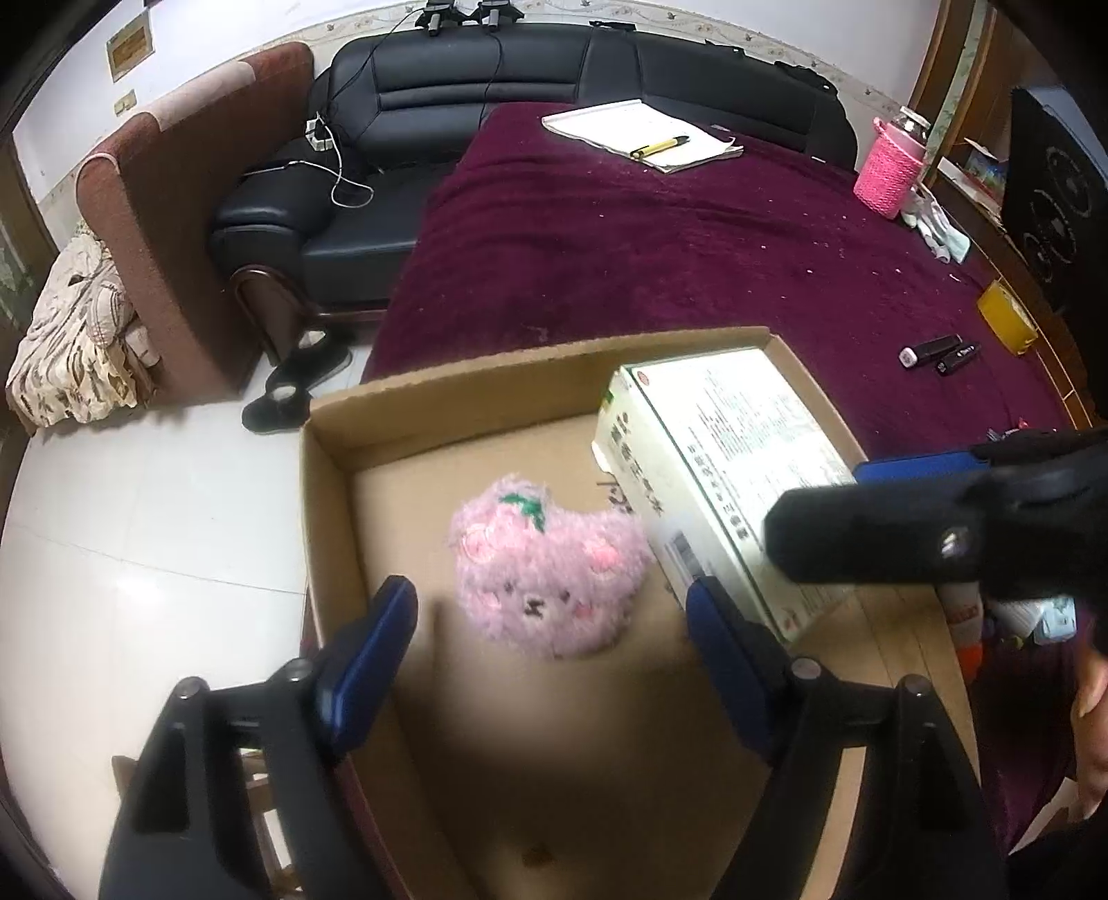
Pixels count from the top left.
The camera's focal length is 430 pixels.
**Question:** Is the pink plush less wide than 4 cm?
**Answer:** no

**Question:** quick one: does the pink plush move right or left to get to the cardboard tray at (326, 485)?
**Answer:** left

